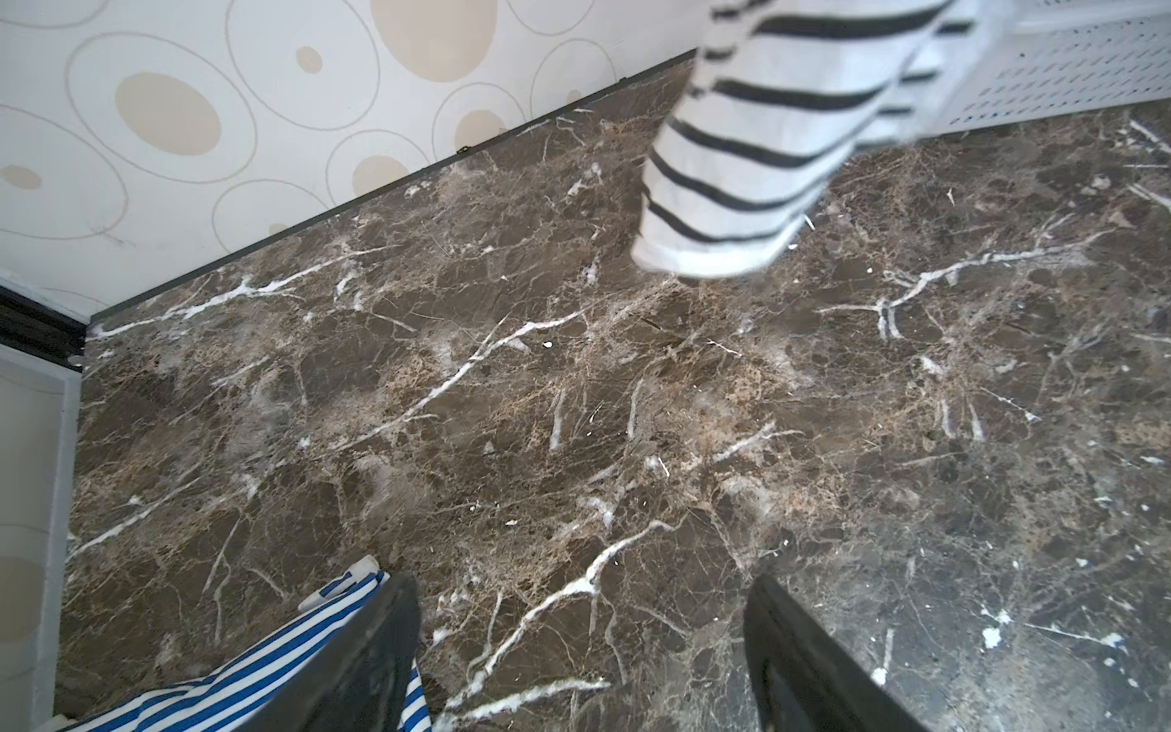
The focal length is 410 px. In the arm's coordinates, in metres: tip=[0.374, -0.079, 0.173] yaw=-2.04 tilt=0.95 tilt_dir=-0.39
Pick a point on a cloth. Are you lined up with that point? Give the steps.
Cloth: at (213, 703)
Spot straight below the gripper: (611, 592)
Gap right in the image ~ -0.205 m
Gap up in the image ~ -0.046 m
Image right, in the arm's axes = (cos(yaw), sin(yaw)) = (cos(-2.04), sin(-2.04)) = (-0.452, -0.892)
Image up, in the arm's axes = (-sin(yaw), cos(yaw)) = (0.892, -0.452)
Move = gap right * image right + gap up * image up = -0.205 * (-0.452, -0.892) + (-0.046) * (0.892, -0.452) = (0.052, 0.204) m
New position = tip + move = (0.374, -0.079) + (0.052, 0.204) = (0.426, 0.125) m
Length of the move = sqrt(0.052**2 + 0.204**2) = 0.211 m
Lined up (within 0.02 m)? 0.211 >= 0.02, so no
